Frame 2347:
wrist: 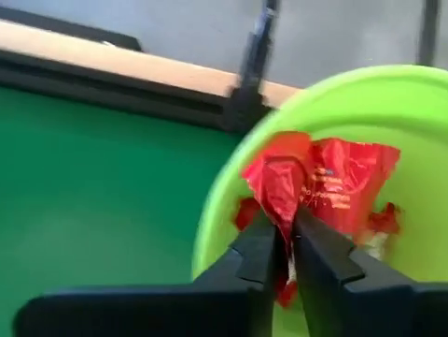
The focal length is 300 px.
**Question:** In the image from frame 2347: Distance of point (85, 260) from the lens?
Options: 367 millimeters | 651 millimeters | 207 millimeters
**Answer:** 207 millimeters

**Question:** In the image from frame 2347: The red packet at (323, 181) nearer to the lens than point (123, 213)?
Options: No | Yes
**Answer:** Yes

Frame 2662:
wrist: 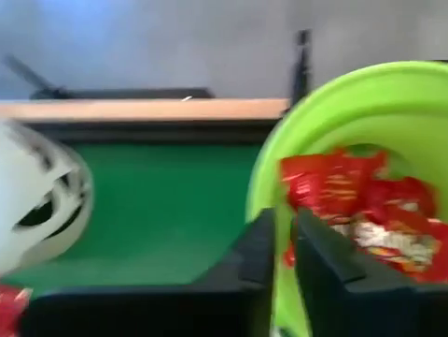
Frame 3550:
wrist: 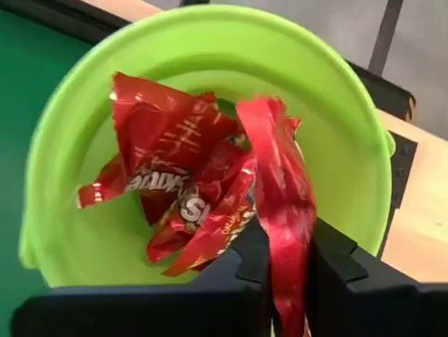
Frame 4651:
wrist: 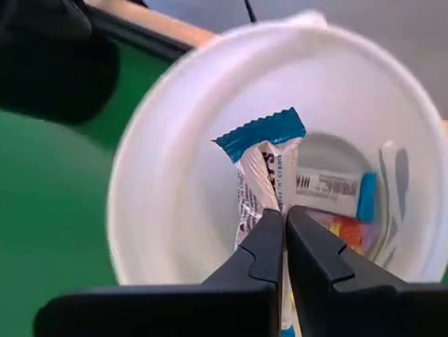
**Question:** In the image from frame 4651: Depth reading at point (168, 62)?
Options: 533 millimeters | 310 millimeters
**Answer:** 310 millimeters

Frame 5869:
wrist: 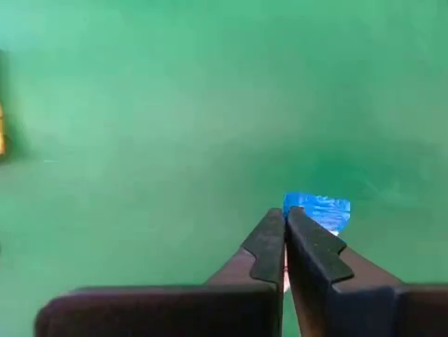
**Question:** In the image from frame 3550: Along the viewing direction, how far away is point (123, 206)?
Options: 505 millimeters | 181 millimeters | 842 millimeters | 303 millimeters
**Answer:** 181 millimeters

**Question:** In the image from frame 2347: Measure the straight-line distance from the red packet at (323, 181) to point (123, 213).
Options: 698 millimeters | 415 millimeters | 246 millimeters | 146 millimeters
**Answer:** 146 millimeters

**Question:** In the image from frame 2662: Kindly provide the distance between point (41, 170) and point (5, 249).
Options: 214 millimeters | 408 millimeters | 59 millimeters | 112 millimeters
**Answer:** 59 millimeters

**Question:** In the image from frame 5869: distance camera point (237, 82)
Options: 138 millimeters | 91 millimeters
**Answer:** 138 millimeters

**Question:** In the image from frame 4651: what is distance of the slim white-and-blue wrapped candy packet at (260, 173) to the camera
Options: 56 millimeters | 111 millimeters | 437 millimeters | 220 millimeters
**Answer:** 111 millimeters

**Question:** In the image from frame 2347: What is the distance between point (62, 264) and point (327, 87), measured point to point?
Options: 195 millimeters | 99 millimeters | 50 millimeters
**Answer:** 195 millimeters

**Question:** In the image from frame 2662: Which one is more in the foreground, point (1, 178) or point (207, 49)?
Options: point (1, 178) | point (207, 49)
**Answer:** point (1, 178)

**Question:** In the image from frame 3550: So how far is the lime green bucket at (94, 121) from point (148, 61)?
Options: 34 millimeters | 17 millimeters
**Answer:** 34 millimeters

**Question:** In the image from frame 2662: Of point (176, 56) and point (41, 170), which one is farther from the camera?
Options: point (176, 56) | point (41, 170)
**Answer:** point (176, 56)

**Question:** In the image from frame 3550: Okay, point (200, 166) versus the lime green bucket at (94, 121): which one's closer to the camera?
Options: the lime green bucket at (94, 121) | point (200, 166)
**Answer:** the lime green bucket at (94, 121)

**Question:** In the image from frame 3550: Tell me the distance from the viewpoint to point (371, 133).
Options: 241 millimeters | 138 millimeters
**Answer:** 138 millimeters

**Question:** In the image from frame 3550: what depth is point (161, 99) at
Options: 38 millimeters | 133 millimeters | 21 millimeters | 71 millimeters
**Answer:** 133 millimeters

